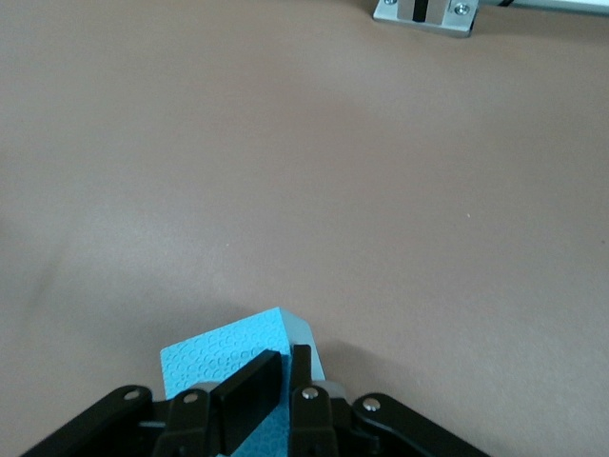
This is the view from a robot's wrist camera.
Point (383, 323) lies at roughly 240 millimeters from the camera.
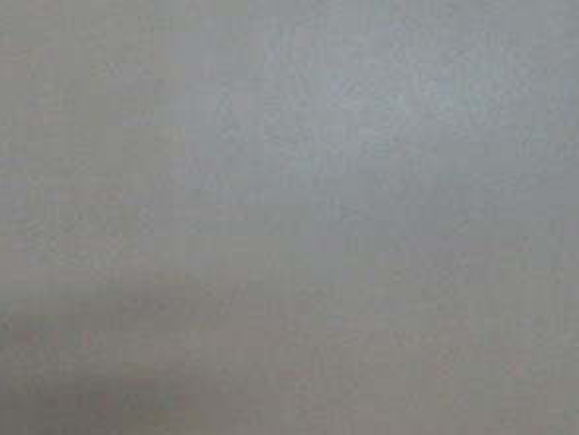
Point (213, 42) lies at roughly 638 millimeters from the camera.
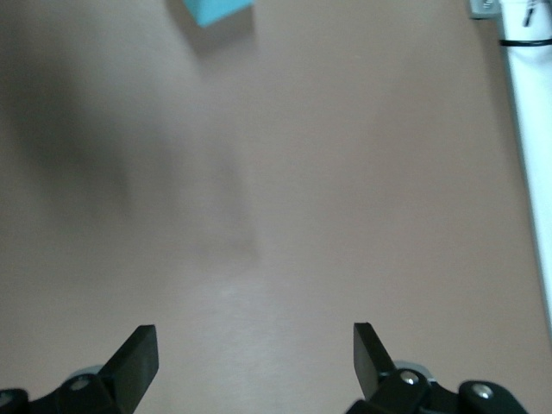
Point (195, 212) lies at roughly 291 millimeters from the camera.
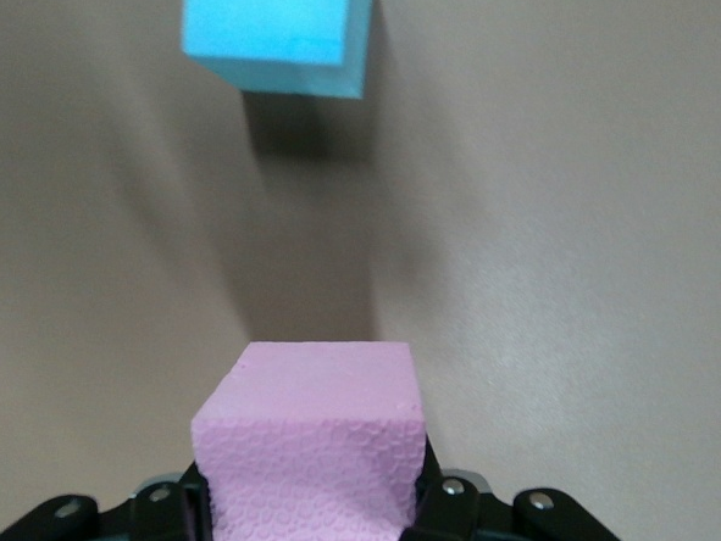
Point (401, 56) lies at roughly 221 millimeters from the camera.
